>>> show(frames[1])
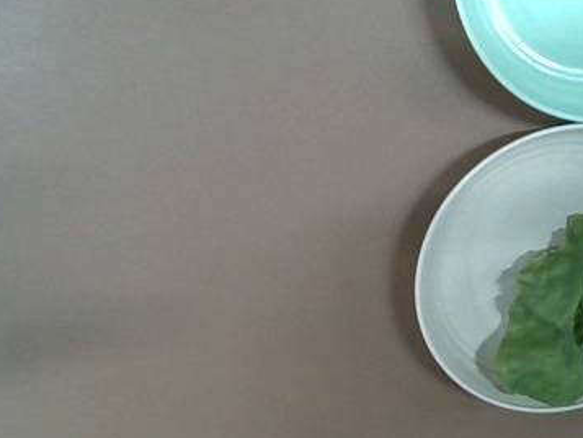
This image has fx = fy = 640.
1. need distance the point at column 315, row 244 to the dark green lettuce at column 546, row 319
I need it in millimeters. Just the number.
154
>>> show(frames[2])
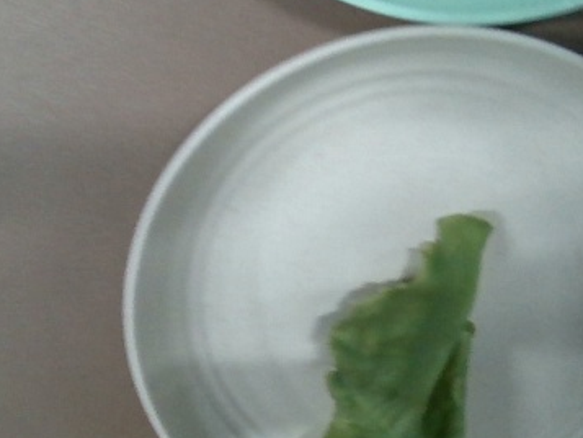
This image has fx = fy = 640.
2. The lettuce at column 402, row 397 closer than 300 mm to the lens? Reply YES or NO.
YES
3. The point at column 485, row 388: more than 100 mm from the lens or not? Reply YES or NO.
YES
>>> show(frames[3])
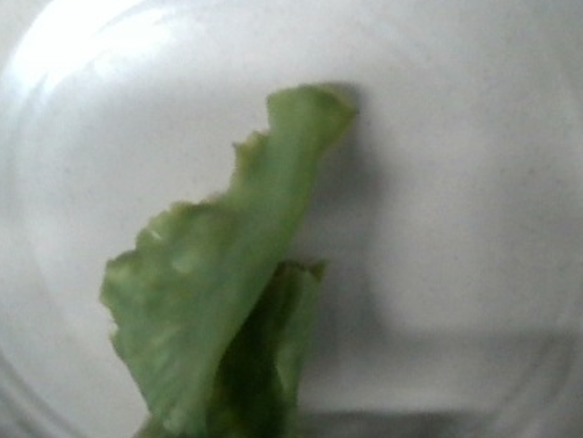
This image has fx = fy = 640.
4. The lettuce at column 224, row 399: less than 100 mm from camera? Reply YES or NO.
NO
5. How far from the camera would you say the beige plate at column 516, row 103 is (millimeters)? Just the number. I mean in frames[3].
133
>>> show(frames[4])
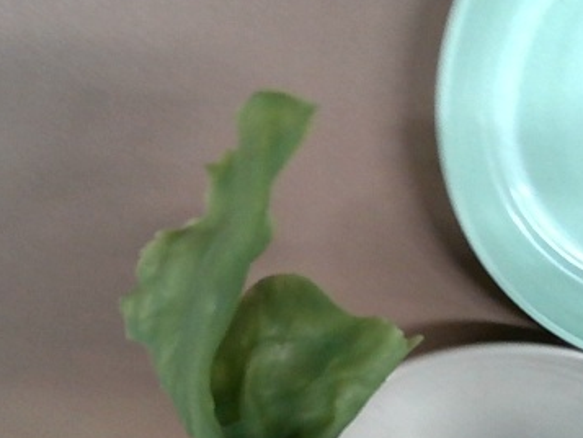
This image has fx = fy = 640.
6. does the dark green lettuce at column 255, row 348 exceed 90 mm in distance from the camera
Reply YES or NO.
YES
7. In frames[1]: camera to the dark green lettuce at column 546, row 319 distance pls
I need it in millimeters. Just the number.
393
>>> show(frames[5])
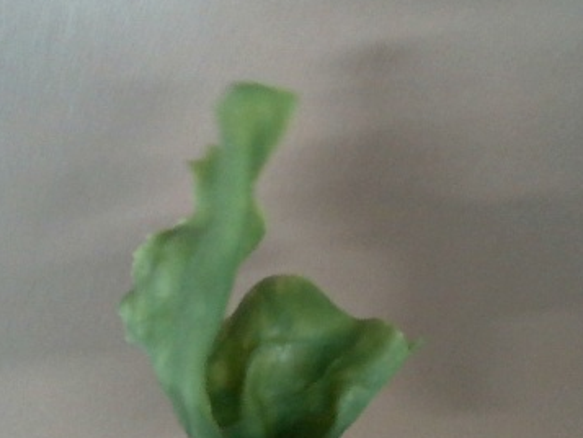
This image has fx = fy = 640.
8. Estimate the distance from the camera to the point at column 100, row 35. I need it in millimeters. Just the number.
209
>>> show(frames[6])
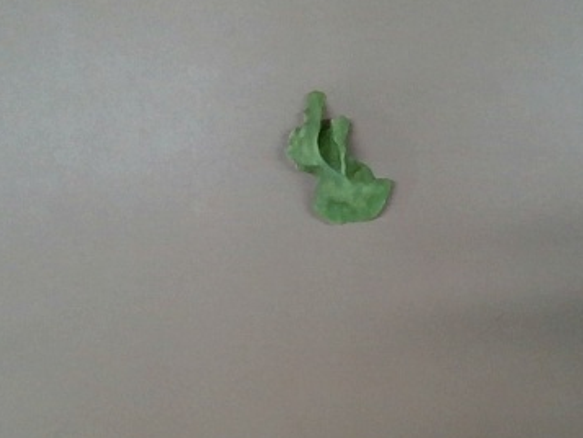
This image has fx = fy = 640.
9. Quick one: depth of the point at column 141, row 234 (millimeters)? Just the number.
628
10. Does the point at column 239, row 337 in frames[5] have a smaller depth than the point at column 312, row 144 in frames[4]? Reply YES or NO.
YES
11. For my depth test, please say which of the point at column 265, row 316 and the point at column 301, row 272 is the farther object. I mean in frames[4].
point at column 301, row 272
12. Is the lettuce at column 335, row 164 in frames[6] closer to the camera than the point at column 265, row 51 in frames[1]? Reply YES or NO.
NO
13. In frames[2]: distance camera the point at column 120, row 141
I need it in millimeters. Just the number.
221
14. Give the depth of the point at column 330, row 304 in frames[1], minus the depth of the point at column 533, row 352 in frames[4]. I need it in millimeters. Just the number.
191
